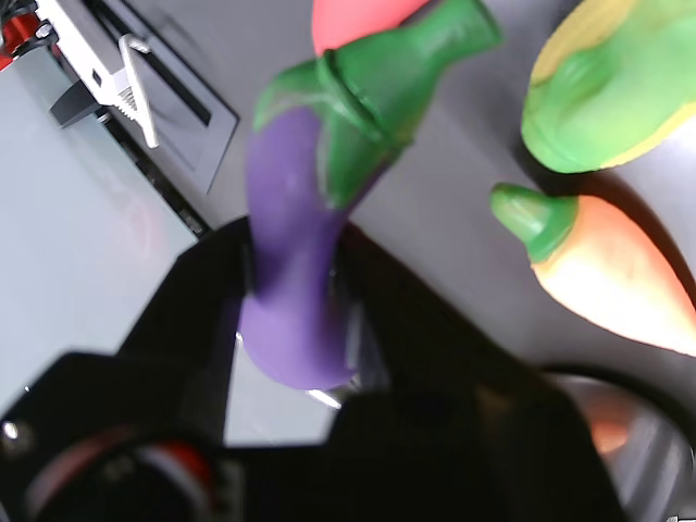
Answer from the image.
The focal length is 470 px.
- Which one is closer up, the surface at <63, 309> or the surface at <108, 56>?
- The surface at <108, 56>.
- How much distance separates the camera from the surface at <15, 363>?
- ~441 mm.
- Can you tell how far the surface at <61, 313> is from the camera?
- ~473 mm.
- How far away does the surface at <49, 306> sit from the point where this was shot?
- ~467 mm.
